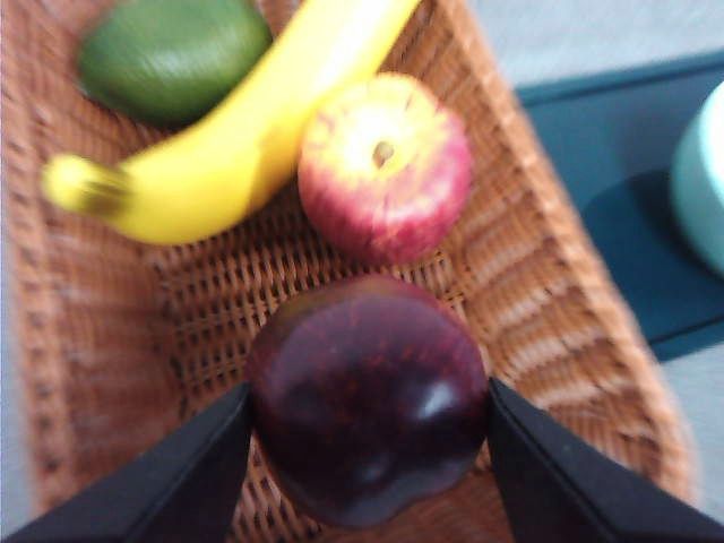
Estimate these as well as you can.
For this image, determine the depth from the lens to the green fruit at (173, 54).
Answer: 21.2 centimetres
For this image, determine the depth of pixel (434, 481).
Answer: 10.6 centimetres
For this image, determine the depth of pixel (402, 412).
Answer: 10.0 centimetres
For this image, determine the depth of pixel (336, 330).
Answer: 10.6 centimetres
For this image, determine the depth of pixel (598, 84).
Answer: 30.5 centimetres
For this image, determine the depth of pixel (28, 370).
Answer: 15.6 centimetres
